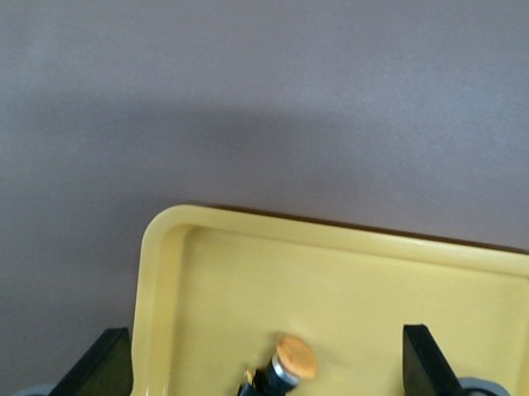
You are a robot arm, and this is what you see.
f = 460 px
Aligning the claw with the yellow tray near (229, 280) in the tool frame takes 4.3 cm to the left and 5.9 cm down.
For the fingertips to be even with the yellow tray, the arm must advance 21.2 cm.
